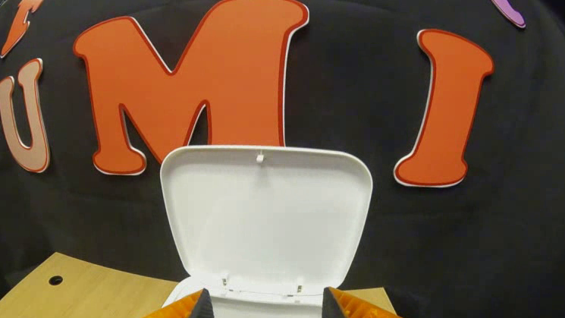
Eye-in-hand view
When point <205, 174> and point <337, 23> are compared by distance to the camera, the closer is point <205, 174>.
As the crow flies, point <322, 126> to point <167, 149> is 22.4 cm.
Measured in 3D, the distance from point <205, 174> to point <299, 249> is 12.1 cm.
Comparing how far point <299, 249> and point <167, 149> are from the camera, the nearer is point <299, 249>.
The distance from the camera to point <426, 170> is 35.1 cm.
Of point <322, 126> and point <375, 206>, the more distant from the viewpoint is point <375, 206>.
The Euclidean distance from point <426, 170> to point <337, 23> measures 28.3 cm.
